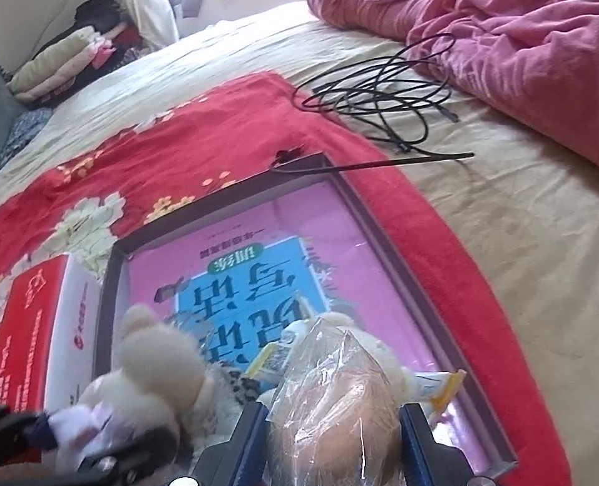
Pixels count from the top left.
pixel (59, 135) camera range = 99.3 cm
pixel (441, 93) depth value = 48.9 cm
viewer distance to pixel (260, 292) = 28.7 cm
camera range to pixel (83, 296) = 27.1 cm
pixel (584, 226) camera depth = 25.7 cm
